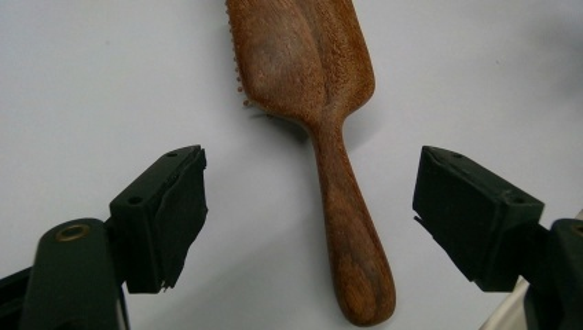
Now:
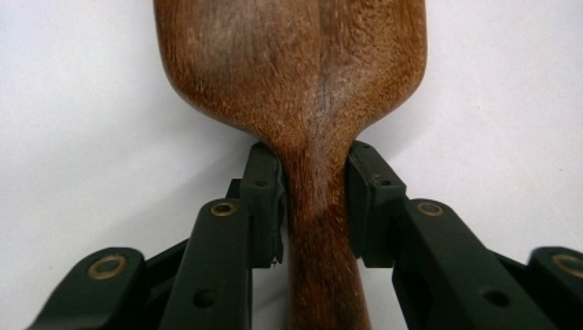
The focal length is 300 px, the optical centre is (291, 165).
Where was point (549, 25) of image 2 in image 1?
[442, 77]
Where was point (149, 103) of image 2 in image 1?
[218, 113]
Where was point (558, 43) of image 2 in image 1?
[449, 86]
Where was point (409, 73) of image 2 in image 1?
[366, 85]
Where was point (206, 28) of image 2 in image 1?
[267, 66]
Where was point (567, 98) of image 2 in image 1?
[458, 114]
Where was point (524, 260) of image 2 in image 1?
hidden
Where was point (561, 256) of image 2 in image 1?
on the gripper
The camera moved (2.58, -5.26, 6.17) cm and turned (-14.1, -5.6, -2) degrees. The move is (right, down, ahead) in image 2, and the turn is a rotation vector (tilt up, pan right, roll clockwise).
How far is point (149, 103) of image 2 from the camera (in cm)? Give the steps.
In image 1: (218, 113)
Lens distortion: small
Without the rotation = (218, 113) rotated by (14.1, 5.6, 2) degrees = (247, 31)
Parallax in x = 247 - 149 = 98 px
Pixels from centre = 247 - 291 = -44 px
Depth = (focal length * move right - pixels from centre * move ahead) / parallax = (300 * 2.58 - (-44) * 6.17) / 98 = (774 - (-271.48)) / 98 = 1045.48 / 98 = 10.7 cm
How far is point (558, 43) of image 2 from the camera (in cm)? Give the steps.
In image 1: (449, 86)
Lens distortion: small
Without the rotation = (449, 86) rotated by (14.1, 5.6, 2) degrees = (513, -1)
Parallax in x = 513 - 558 = -45 px
Pixels from centre = 513 - 291 = 222 px
Depth = (focal length * move right - pixels from centre * move ahead) / parallax = (300 * 2.58 - 222 * 6.17) / (-45) = (774 - 1369.74) / (-45) = -595.74 / (-45) = 13.2 cm
